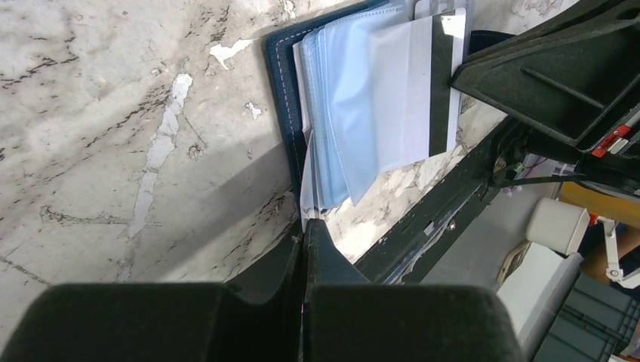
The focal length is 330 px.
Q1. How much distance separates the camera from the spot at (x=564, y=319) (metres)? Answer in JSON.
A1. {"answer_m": 2.071}

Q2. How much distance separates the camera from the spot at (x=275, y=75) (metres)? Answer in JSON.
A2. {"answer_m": 0.134}

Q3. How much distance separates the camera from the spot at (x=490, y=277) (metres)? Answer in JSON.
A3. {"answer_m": 0.666}

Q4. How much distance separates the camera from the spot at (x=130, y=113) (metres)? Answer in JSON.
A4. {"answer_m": 0.106}

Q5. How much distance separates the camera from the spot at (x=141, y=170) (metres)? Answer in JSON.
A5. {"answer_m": 0.116}

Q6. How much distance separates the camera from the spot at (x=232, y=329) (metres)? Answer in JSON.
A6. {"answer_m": 0.038}

